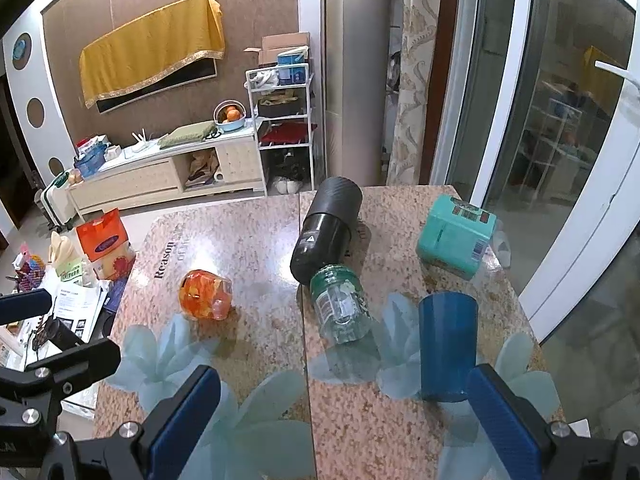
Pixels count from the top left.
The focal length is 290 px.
Query: Camera-to-teal box range in inches? Number only.
Result: 14.5
Query: To grasp the black cylinder at x=332, y=214, what opening width is needed in inches? Number only.
Result: 2.7
Query: Depth comparison between the black cylinder at x=332, y=214 and the blue cup: which is farther?
Result: black cylinder
